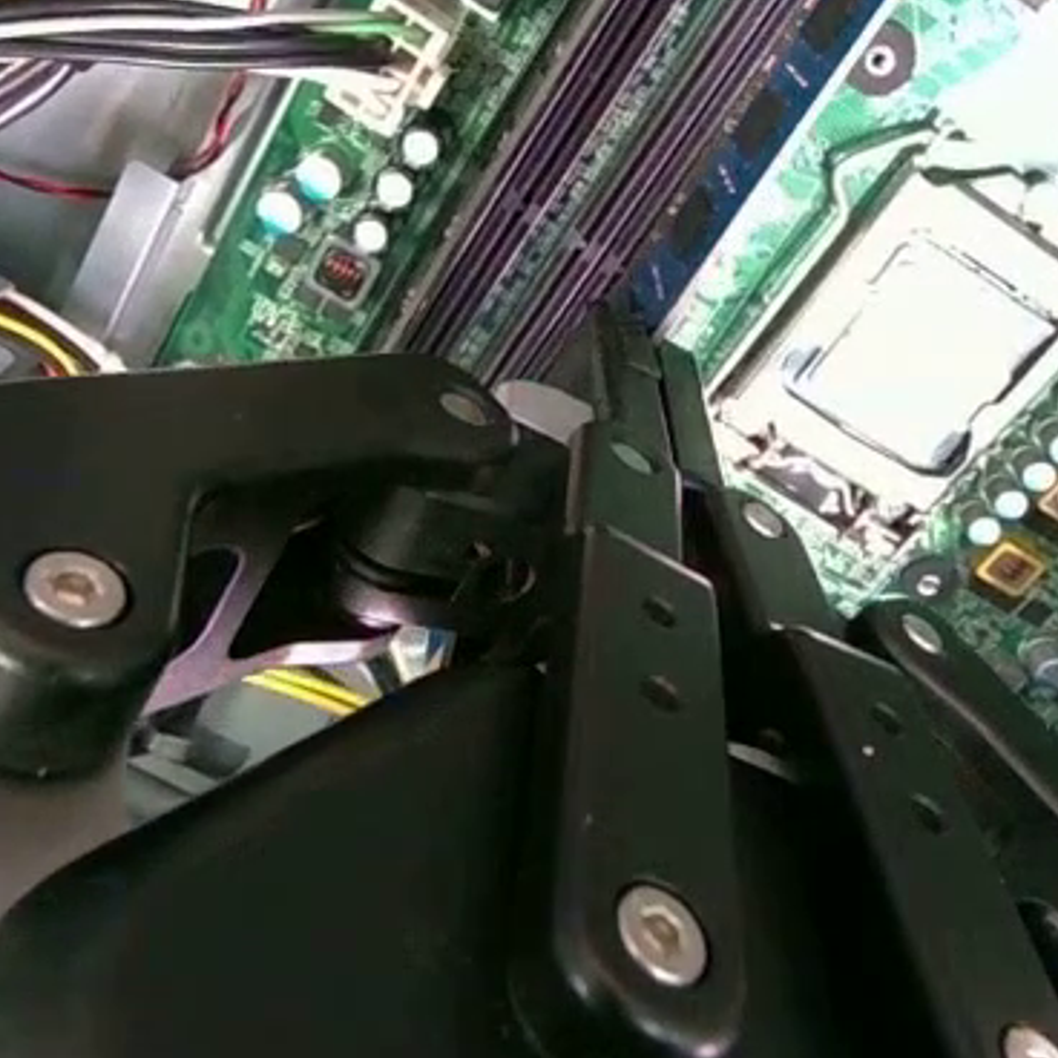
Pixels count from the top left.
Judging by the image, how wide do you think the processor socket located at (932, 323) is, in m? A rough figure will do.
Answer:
Something like 0.05 metres.
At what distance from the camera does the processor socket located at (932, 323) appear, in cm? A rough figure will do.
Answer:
20 centimetres.
